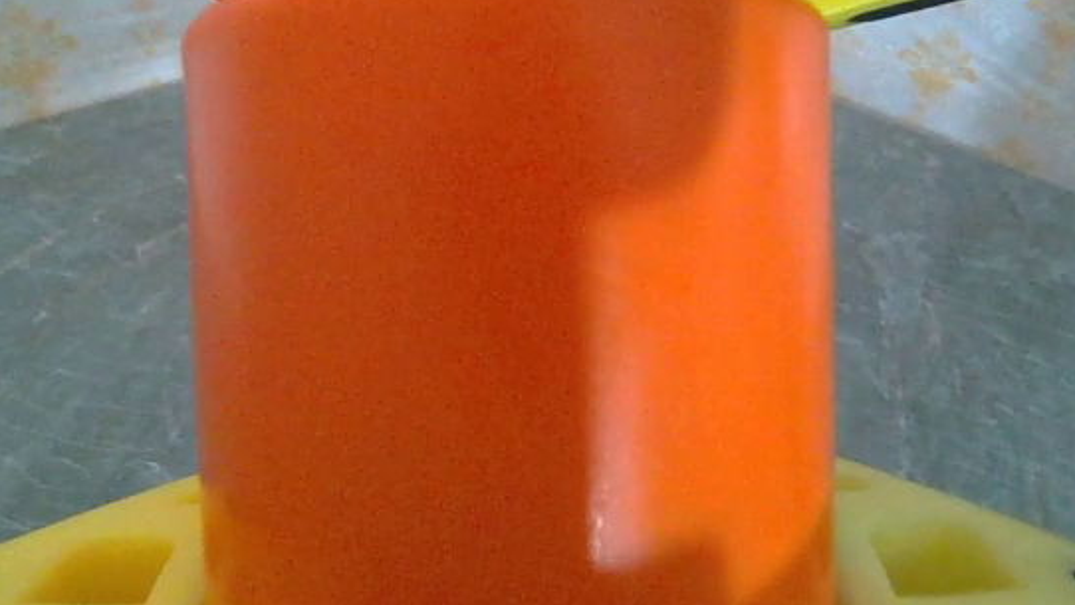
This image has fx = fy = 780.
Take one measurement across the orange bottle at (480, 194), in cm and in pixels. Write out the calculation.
Real span: about 4.9 cm
Edge pixels: (191, 199), (829, 189)
Apparent span = sqrt((829 - 191)^2 + (199 - 189)^2) = 638 px
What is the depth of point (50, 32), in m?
0.440
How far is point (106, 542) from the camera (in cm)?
6.8
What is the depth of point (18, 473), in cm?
25.1
